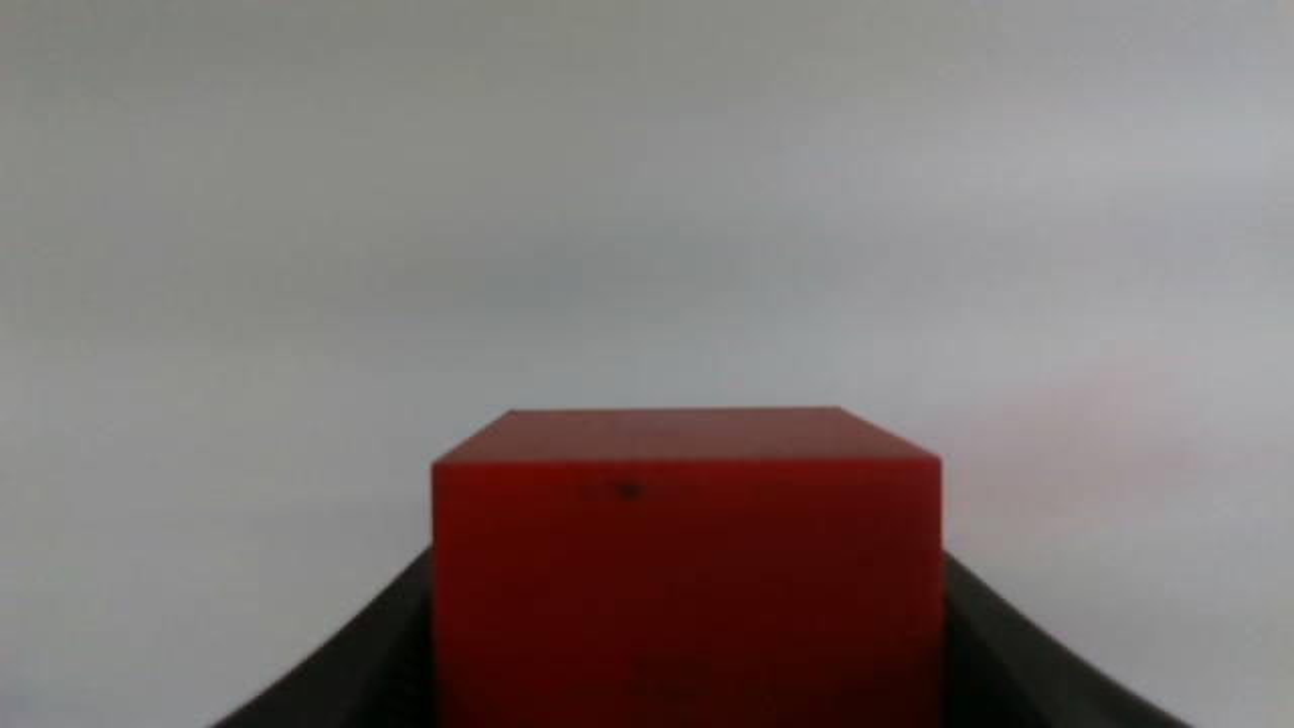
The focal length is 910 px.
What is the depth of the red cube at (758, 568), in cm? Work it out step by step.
Real size ≈ 5.4 cm
Edges: (433, 568), (941, 568)
Size in the image = 941 - 433 = 508 px
Depth = focal length × real size / size in the image = 910 × 5.4 / 508 = 9.7 cm
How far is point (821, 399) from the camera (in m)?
0.25
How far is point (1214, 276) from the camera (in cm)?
23.9
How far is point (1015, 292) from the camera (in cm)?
24.7
